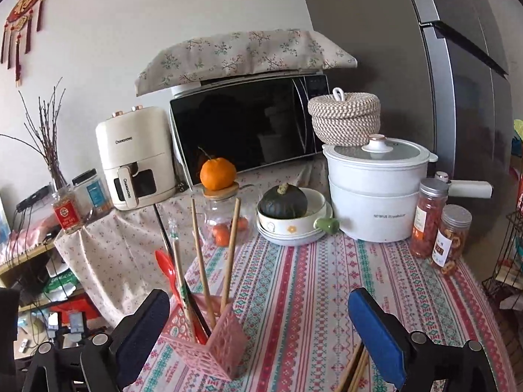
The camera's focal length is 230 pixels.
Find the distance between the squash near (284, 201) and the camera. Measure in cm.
46.1 centimetres
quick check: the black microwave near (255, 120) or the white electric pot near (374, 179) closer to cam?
the white electric pot
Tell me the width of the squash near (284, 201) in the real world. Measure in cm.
10.0 centimetres
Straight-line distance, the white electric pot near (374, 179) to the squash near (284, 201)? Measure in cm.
18.6 centimetres
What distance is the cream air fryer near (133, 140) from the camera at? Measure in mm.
531 millimetres
